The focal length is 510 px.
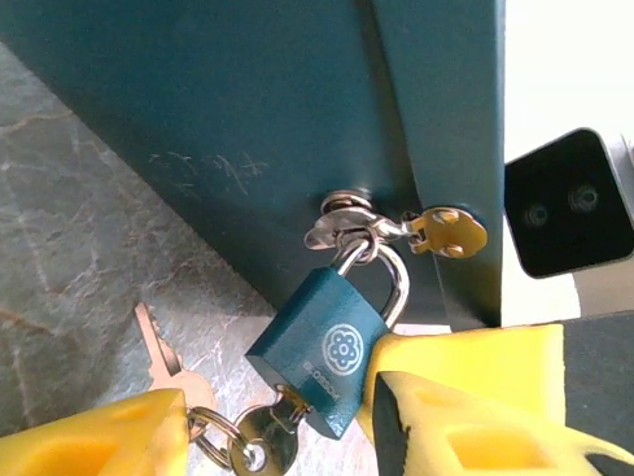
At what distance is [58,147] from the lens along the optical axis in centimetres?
8.8

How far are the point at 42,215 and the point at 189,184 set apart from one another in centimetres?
3.3

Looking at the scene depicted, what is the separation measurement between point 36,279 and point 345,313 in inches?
2.33

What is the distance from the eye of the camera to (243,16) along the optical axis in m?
0.067

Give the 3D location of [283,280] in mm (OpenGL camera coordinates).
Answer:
(-10, -13, -155)

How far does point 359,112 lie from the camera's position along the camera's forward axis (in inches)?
3.21

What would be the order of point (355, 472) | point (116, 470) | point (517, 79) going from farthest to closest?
point (517, 79) > point (355, 472) > point (116, 470)

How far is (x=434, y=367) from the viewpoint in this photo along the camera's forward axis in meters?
0.105

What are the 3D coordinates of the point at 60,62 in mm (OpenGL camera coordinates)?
(-42, 29, -79)

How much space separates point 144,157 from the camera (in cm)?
10.2

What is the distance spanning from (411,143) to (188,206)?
59mm

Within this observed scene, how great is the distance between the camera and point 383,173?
0.316 ft

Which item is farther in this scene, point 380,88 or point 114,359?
point 114,359

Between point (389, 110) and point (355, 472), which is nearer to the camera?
point (389, 110)

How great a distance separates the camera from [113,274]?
10.2 centimetres

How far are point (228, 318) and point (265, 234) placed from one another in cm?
3.6

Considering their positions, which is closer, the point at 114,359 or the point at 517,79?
the point at 114,359

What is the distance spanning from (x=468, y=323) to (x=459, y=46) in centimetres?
11.4

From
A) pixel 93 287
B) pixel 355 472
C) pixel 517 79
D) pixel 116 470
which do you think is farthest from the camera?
pixel 517 79

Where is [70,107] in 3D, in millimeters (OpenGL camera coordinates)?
(-46, 24, -89)

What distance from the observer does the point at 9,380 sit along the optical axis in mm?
79

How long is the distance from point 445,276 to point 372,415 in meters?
0.049

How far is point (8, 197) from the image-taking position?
7.8 centimetres
